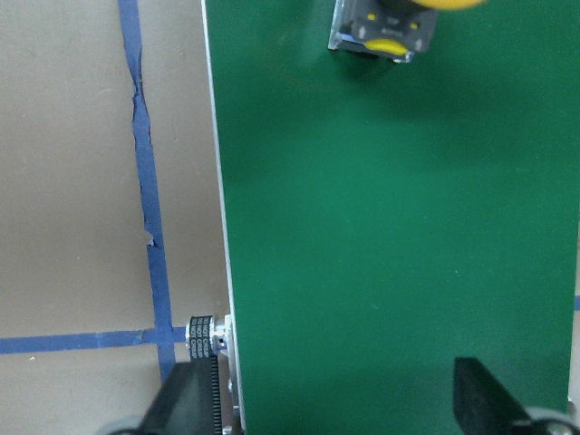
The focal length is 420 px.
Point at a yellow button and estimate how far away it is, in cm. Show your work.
Pixel: (387, 46)
Endpoints: (367, 41), (407, 50)
Span in pixels = sqrt((407 - 367)^2 + (50 - 41)^2) = 41 px
True span: about 1.4 cm
Distance = focal length * true span / span in pixels = 420 * 1.4 / 41 = 14.3 cm
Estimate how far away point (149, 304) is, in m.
0.249
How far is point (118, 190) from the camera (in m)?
0.236
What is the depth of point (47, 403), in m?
0.258
